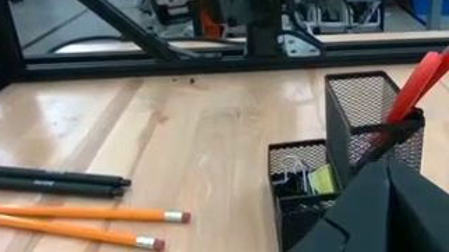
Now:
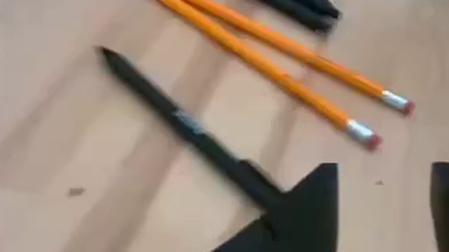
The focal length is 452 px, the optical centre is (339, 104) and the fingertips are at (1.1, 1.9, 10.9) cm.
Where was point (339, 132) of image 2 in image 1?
[133, 249]
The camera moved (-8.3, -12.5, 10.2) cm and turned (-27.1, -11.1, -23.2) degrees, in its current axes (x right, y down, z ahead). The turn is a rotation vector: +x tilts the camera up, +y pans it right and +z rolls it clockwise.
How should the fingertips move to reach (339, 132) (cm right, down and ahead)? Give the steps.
In image 1: (133, 249)
Lens distortion: small
Corrected for the turn = (133, 249) rotated by (27.1, 11.1, 23.2) degrees = (235, -37)
Parallax in y = -37 - 132 = -169 px
Pixels from centre = -37 - 104 = -141 px
Depth = (focal length * move down - pixels from centre * move ahead) / parallax = (452 * (-12.5) - (-141) * 10.2) / (-169) = (-5650 - (-1438.2)) / (-169) = -4211.8 / (-169) = 24.9 cm
Right of the camera = (x - centre x) * depth / focal length = (339 - 339) * 24.9 / 452 = 0.0 cm
Down from the camera = (y - centre y) * depth / focal length = (132 - 104) * 24.9 / 452 = 1.5 cm
Offset = (right, down, depth) - fingertips = (0.0, 1.5, 24.9) - (1.1, 1.9, 10.9) = (-1.1, -0.4, 14.0) cm
Would the fingertips close on that exact spot? no
